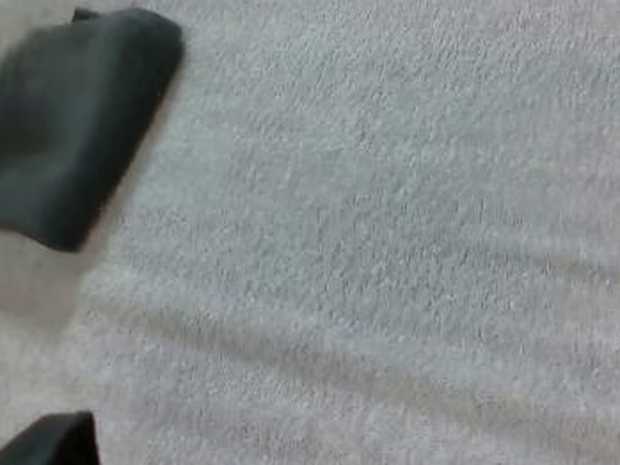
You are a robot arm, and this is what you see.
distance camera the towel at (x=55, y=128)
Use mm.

About 672 mm

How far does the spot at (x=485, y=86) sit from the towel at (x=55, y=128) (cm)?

About 28.2 cm

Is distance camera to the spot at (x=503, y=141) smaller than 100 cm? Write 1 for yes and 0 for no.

1

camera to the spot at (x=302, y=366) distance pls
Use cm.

About 52.2 cm

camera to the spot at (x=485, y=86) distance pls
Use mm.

About 529 mm

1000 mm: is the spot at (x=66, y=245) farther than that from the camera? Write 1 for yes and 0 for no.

0

